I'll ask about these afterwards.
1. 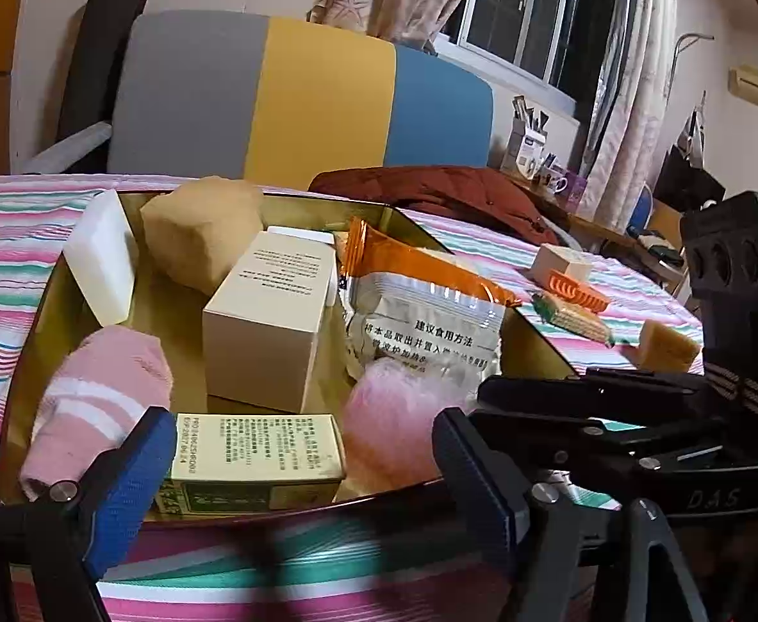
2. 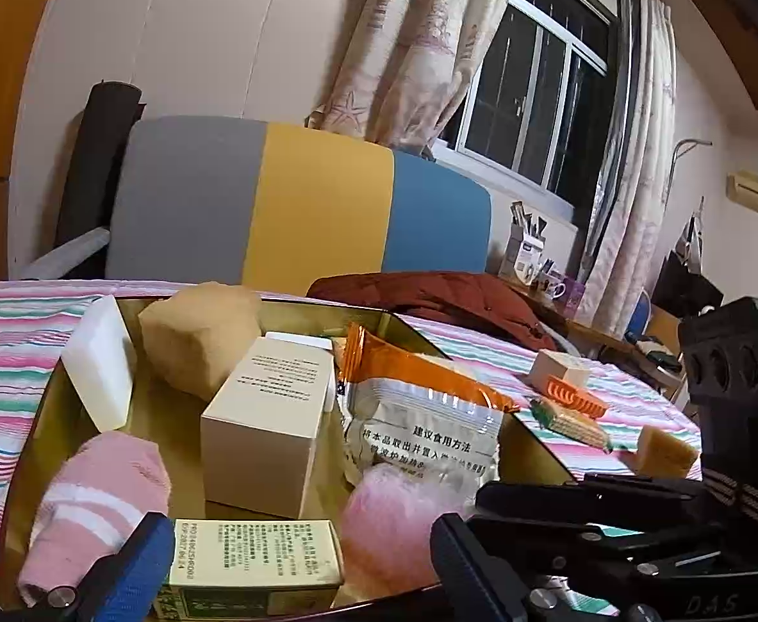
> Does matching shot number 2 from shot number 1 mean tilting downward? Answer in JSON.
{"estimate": "no"}
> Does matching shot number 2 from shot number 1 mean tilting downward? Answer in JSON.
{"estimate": "no"}
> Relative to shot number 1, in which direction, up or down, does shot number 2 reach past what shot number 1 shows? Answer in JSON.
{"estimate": "up"}
